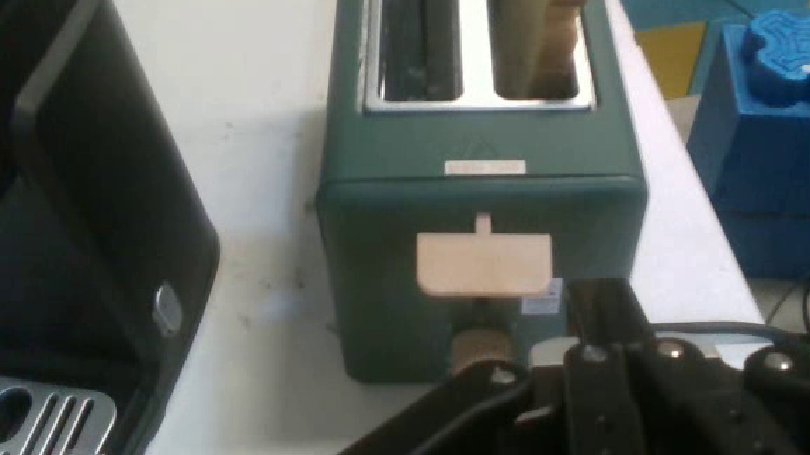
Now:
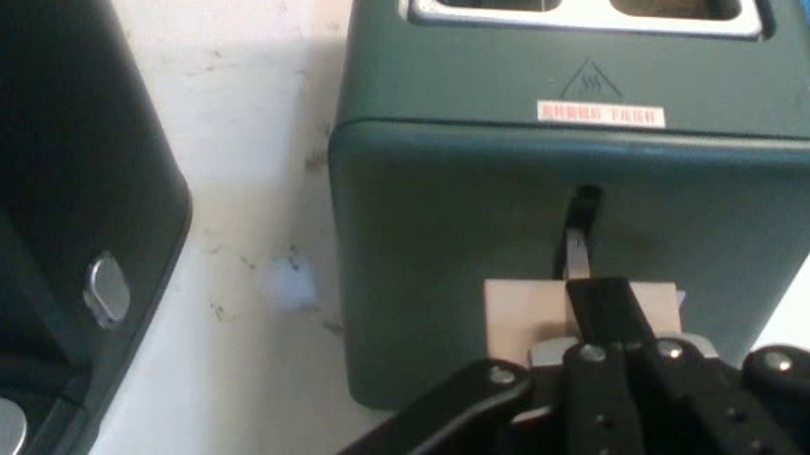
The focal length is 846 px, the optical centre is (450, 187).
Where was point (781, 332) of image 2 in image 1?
[665, 308]
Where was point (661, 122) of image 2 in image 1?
[523, 170]
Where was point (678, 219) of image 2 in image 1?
[544, 230]
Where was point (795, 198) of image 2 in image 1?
[613, 212]
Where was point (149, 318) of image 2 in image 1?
[195, 329]
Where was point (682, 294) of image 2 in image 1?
[560, 280]
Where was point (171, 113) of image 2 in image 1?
[198, 174]
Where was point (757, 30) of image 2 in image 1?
[590, 102]
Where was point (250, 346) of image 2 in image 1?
[271, 345]
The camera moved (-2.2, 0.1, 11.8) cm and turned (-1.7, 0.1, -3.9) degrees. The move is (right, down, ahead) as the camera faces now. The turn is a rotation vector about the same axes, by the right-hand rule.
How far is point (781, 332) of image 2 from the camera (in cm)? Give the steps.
Same point in image 1: (665, 308)
Lens distortion: small
Without the rotation = (665, 308) rotated by (1.7, -0.1, 3.9) degrees = (655, 297)
Parallax in x = 655 - 781 = -126 px
Pixels from centre = 655 - 450 = 205 px
Depth = (focal length * move right - pixels from centre * move ahead) / parallax = (846 * (-2.2) - 205 * 11.8) / (-126) = (-1861.2 - 2419) / (-126) = -4280.2 / (-126) = 34.0 cm
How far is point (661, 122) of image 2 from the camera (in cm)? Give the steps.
Same point in image 1: (523, 170)
Lens distortion: small
Without the rotation = (523, 170) rotated by (1.7, -0.1, 3.9) degrees = (523, 150)
Parallax in x = 523 - 661 = -138 px
Pixels from centre = 523 - 450 = 73 px
Depth = (focal length * move right - pixels from centre * move ahead) / parallax = (846 * (-2.2) - 73 * 11.8) / (-138) = (-1861.2 - 861.4) / (-138) = -2722.6 / (-138) = 19.7 cm
